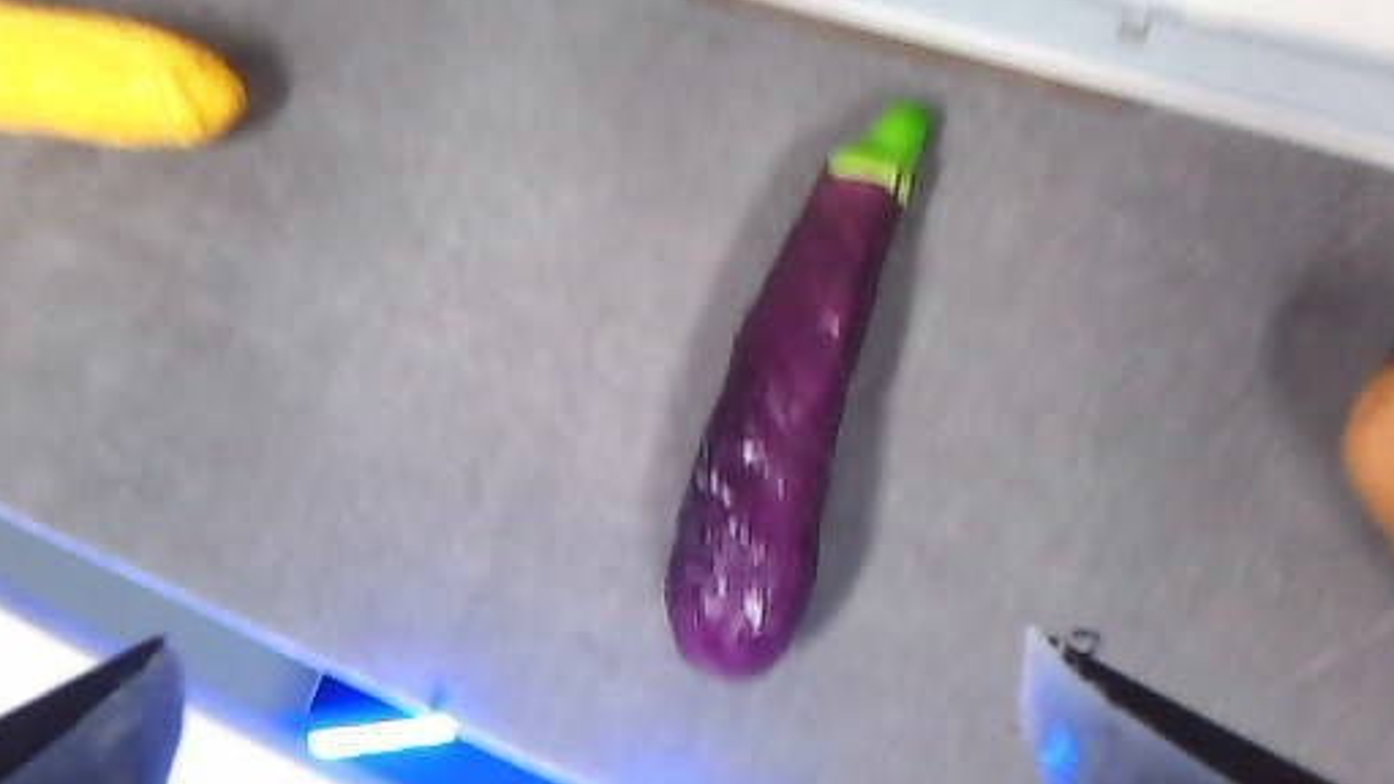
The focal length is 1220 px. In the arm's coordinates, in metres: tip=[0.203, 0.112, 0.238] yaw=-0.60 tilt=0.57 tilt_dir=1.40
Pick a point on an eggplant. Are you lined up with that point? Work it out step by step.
Eggplant: at (793, 415)
Where the gripper would land: (822, 633)
Error right in the picture: about -0.003 m
Error up in the picture: about 0.058 m
Picture right, in the arm's axes = (cos(yaw), sin(yaw)) = (cos(-0.60), sin(-0.60)) = (0.825, -0.565)
Picture up, in the arm's axes = (-sin(yaw), cos(yaw)) = (0.565, 0.825)
Move = error right * picture right + error up * picture up = -0.003 * (0.825, -0.565) + 0.058 * (0.565, 0.825) = (0.030, 0.050) m
New position = tip + move = (0.203, 0.112) + (0.030, 0.050) = (0.233, 0.162) m
Length of the move = sqrt(0.030^2 + 0.050^2) = 0.058 m
Lined up (within 0.02 m)? 0.058 >= 0.02, so no
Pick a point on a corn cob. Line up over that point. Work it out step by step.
Corn cob: at (66, 66)
Where the gripper would land: (822, 633)
Error right in the picture: about -0.234 m
Error up in the picture: about 0.178 m
Picture right, in the arm's axes = (cos(yaw), sin(yaw)) = (cos(-0.60), sin(-0.60)) = (0.825, -0.565)
Picture up, in the arm's axes = (-sin(yaw), cos(yaw)) = (0.565, 0.825)
Move = error right * picture right + error up * picture up = -0.234 * (0.825, -0.565) + 0.178 * (0.565, 0.825) = (-0.092, 0.279) m
New position = tip + move = (0.203, 0.112) + (-0.092, 0.279) = (0.111, 0.391) m
Length of the move = sqrt((-0.092)^2 + 0.279^2) = 0.294 m
Lined up before the move (within 0.02 m)? 0.294 >= 0.02, so no
